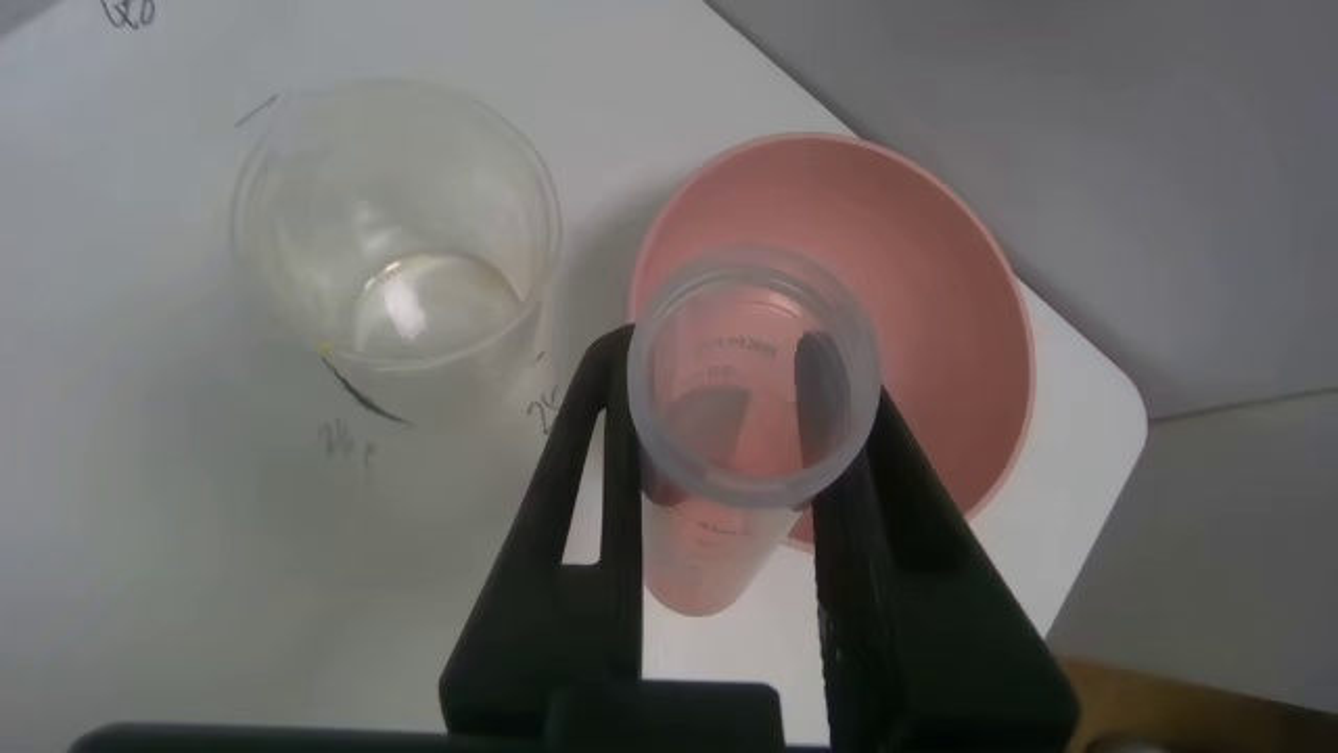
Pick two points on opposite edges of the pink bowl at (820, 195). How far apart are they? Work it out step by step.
Physical size ≈ 14.4 cm
Edges: (682, 186), (1032, 392)
Size in pixels = √((1032 - 682)² + (392 - 186)²) = 406 px
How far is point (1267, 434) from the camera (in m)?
0.33
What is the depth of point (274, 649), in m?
0.23
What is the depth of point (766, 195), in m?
0.26
